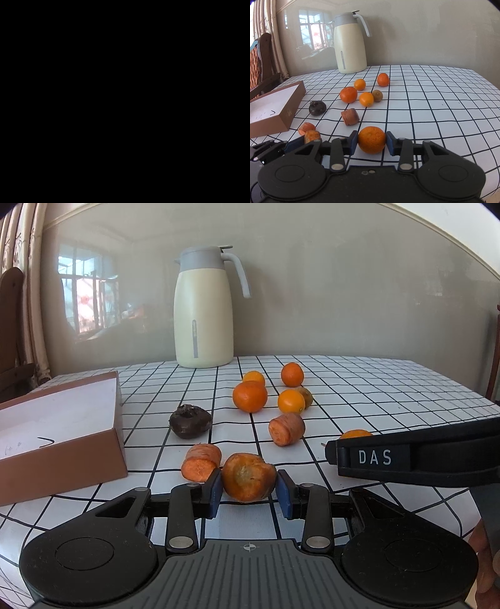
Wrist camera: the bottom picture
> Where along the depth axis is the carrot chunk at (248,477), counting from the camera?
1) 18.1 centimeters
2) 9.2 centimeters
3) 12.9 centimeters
3)
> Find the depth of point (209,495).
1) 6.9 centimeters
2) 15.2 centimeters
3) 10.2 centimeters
3)
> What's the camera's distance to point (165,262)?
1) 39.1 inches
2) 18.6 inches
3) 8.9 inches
2)
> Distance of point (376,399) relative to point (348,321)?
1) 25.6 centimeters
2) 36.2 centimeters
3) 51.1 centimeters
2)
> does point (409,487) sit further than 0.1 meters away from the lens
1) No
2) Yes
2)
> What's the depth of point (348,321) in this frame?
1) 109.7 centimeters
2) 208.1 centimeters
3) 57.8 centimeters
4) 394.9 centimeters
3)
